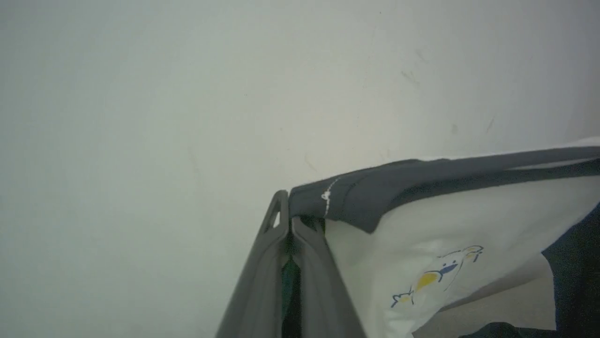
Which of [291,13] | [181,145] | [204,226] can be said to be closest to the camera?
[291,13]

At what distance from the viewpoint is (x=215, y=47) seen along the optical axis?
0.205m

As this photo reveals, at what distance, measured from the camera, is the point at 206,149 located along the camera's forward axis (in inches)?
9.56

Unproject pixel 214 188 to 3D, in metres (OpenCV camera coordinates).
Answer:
(-0.093, 0.028, 0.263)

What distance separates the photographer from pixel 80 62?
0.196 meters

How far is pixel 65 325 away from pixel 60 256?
5.90 inches

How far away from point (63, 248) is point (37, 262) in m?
0.050

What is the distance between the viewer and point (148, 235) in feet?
0.915

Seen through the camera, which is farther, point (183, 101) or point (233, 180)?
point (233, 180)

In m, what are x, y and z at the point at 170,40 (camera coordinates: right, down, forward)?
(-0.110, -0.108, 0.199)

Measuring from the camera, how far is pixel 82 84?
20.4 centimetres

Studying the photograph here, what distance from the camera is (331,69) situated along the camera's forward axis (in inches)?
8.82

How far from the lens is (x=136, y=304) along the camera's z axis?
0.326 m

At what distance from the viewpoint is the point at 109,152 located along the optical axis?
0.232 m

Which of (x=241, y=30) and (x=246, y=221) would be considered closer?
(x=241, y=30)

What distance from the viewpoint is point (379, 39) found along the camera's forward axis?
21.8 cm

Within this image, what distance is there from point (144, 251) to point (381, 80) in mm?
342

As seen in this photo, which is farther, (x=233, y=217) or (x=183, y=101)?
(x=233, y=217)

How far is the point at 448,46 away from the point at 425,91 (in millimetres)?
48

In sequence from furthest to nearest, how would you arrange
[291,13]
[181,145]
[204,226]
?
[204,226], [181,145], [291,13]

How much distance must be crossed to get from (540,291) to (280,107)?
26.39 inches

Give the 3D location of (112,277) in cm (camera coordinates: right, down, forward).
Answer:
(-24.4, 15.0, 30.0)

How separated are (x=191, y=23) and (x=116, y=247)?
0.895ft
